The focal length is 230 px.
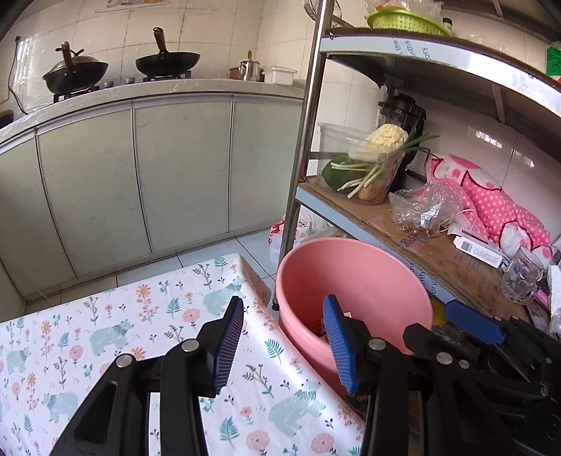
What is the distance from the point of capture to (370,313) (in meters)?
0.392

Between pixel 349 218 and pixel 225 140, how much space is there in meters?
0.662

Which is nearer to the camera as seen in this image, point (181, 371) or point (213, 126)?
point (181, 371)

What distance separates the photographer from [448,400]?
0.132 feet

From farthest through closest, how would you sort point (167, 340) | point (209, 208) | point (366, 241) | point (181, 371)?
point (209, 208)
point (366, 241)
point (167, 340)
point (181, 371)

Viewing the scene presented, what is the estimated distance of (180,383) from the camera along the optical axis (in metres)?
0.054

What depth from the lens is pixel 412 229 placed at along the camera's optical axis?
1.356 ft

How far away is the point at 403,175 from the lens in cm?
61.6

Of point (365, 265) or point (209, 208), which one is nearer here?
point (365, 265)

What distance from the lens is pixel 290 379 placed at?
8.11 inches

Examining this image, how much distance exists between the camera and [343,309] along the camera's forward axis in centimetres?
42.6

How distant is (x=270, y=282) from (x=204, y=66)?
1.293 metres

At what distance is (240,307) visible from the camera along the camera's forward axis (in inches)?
4.50

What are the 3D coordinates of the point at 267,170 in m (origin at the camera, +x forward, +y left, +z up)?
(1.100, 0.064, 0.279)

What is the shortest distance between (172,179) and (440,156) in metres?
0.951

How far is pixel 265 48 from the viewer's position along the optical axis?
44.91 inches

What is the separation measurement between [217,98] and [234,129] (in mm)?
158

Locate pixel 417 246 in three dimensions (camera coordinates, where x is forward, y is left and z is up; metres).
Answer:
(0.385, -0.260, -0.032)

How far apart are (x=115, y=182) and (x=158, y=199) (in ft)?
0.662

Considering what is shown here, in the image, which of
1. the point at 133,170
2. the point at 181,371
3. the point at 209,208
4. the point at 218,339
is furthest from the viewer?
the point at 209,208

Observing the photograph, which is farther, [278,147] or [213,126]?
[278,147]

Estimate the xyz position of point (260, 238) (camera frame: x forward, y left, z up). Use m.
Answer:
(1.252, 0.108, -0.057)

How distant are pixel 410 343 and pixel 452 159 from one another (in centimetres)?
65.0
